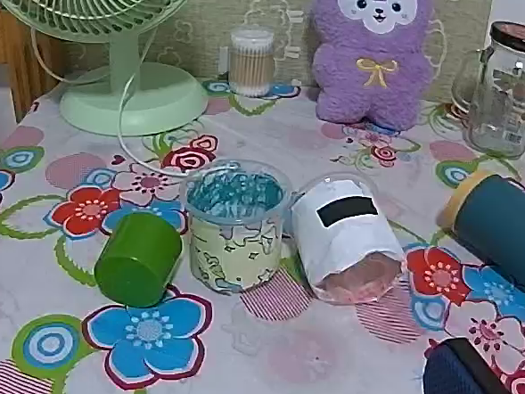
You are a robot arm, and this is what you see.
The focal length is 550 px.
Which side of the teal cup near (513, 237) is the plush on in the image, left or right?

left

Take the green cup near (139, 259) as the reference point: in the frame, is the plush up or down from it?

up

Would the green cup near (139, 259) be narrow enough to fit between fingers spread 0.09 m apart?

yes

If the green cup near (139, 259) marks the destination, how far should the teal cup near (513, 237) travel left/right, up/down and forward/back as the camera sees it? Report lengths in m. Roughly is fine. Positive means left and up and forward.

0.29, -0.01, -0.02

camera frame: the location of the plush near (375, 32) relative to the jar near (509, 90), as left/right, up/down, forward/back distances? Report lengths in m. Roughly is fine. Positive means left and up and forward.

0.14, 0.06, 0.05

